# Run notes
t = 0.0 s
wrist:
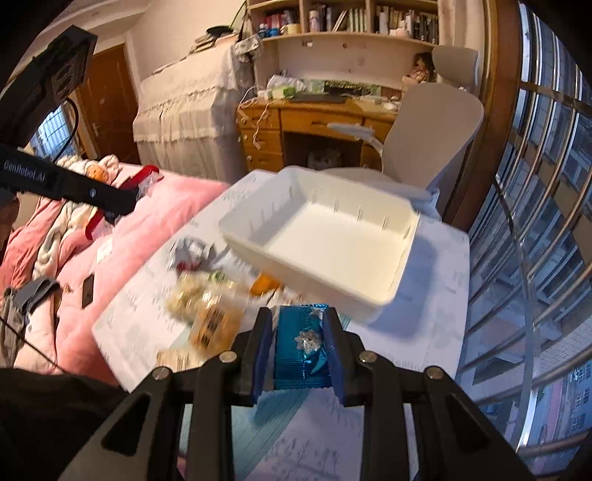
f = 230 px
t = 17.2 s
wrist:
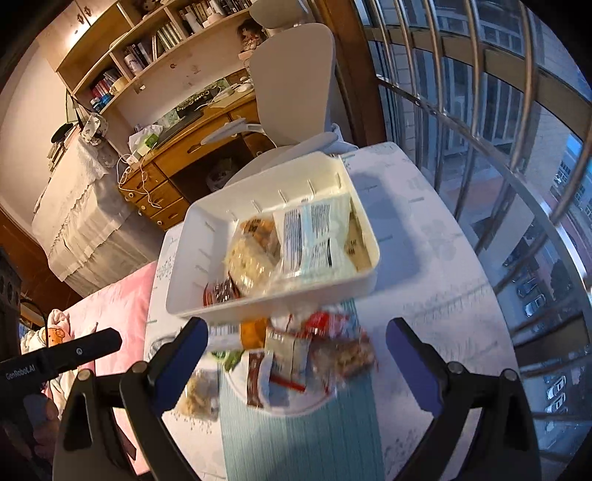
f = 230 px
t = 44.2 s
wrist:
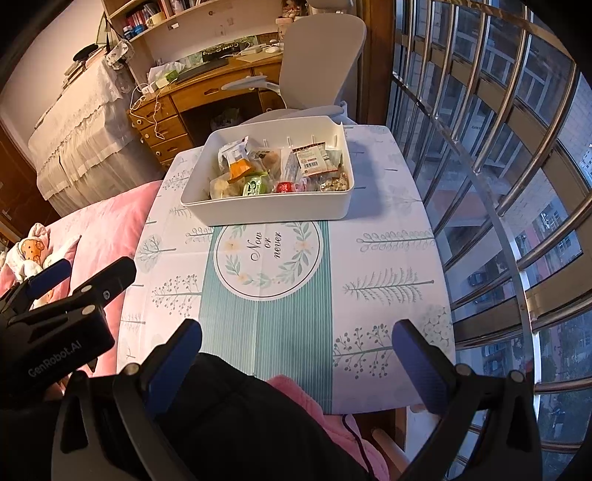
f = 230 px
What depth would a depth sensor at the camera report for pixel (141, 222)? 66.2 cm
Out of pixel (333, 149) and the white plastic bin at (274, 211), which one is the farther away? pixel (333, 149)
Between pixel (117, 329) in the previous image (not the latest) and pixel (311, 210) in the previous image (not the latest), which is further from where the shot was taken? pixel (117, 329) in the previous image (not the latest)
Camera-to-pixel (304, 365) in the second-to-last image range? 26.1 cm
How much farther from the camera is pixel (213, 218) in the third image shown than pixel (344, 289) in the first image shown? 12.2 cm
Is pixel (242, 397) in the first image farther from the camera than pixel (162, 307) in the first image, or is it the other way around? pixel (162, 307) in the first image
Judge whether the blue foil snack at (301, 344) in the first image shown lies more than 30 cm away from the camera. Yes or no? no
